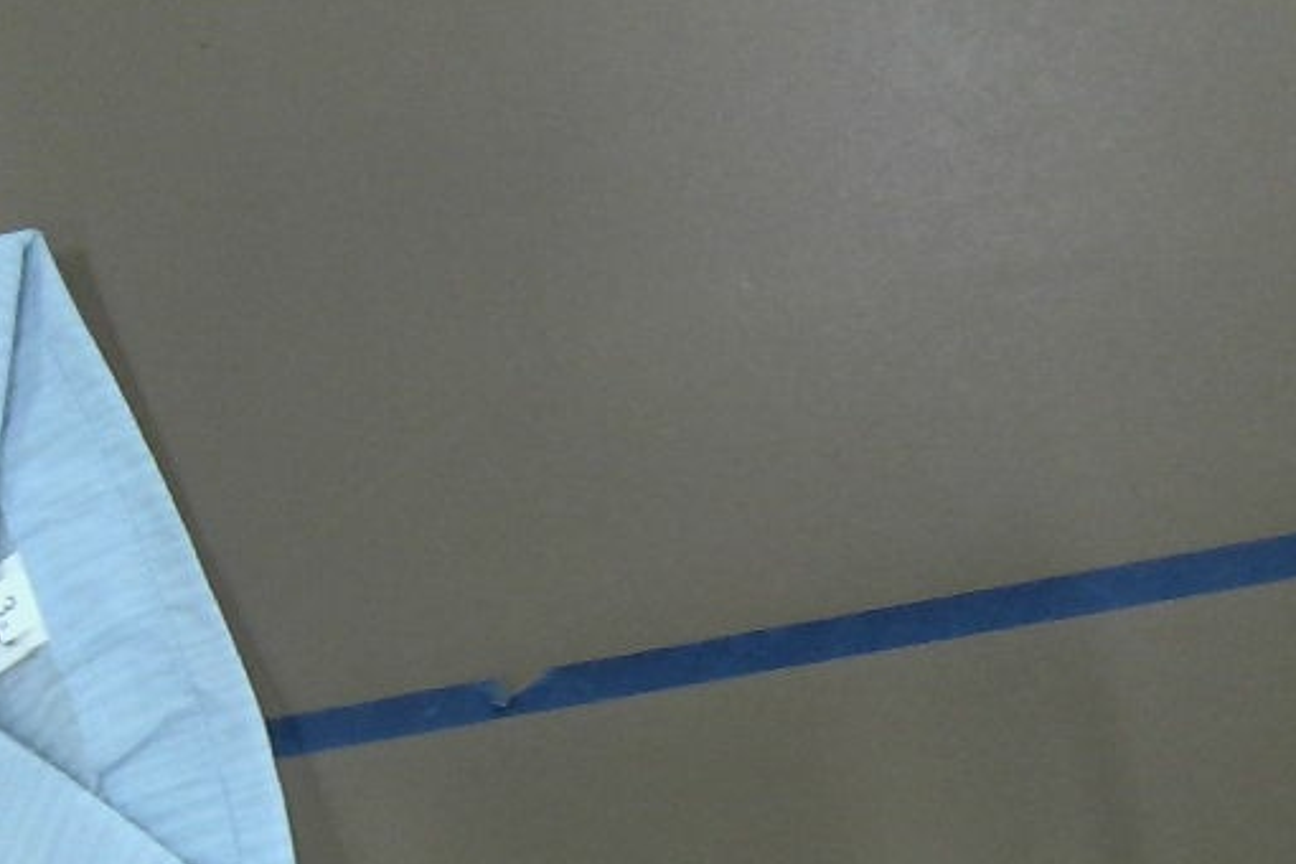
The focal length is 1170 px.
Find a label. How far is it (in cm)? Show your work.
Position in the image: (16, 634)
Endpoints: (13, 665), (17, 553)
Apparent size = sqrt((17 - 13)^2 + (665 - 553)^2) = 112 px
Actual size ≈ 2.8 cm
Depth = focal length * actual size / apparent size = 1170 * 2.8 / 112 = 29.2 cm
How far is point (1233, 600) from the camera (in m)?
0.266
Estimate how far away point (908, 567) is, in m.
0.275
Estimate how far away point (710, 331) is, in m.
0.288
